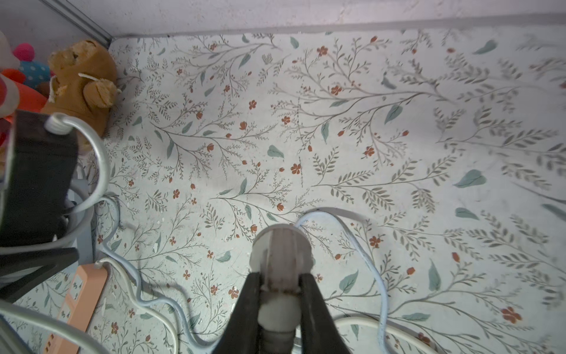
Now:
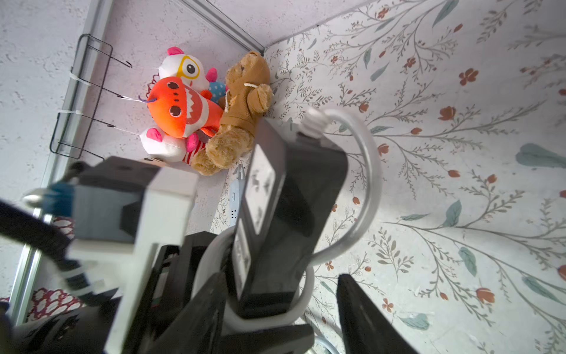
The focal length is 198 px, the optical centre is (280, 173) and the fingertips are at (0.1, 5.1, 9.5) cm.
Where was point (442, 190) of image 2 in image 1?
[239, 172]
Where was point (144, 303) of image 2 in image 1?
out of view
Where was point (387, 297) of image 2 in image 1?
[210, 249]
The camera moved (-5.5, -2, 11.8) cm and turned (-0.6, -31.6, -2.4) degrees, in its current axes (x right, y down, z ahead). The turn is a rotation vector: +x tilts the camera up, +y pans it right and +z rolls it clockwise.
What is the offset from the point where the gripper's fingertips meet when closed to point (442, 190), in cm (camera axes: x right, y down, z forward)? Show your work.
Same point in image 1: (239, 172)
Lens distortion: small
With the camera's turn undone = (239, 172) rotated by (0.6, 31.6, 2.4) degrees = (352, 170)
Parallax in x = 352 - 442 = -90 px
Pixels from centre = 352 - 280 = 72 px
Depth = (focal length * move right - pixels from centre * move ahead) / parallax = (198 * (-5.5) - 72 * 11.8) / (-90) = (-1089 - 849.6) / (-90) = -1938.6 / (-90) = 21.5 cm
Right of the camera: about 17.6 cm
Down from the camera: about 1.7 cm
Offset = (right, down, depth) - fingertips = (17.6, 1.7, 21.5) - (0.1, 5.1, 9.5) = (17.5, -3.4, 12.0) cm
Would closing now pinch that exact spot? no
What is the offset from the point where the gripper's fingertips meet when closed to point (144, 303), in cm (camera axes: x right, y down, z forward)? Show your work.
Same point in image 1: out of view, so can't triangulate
Depth by eye: about 9.7 cm
Right of the camera: about -6.7 cm
Down from the camera: about 6.0 cm
Offset = (right, down, depth) - fingertips = (-6.7, 6.0, 9.7) - (0.1, 5.1, 9.5) = (-6.8, 0.9, 0.2) cm
Would closing now pinch that exact spot? no
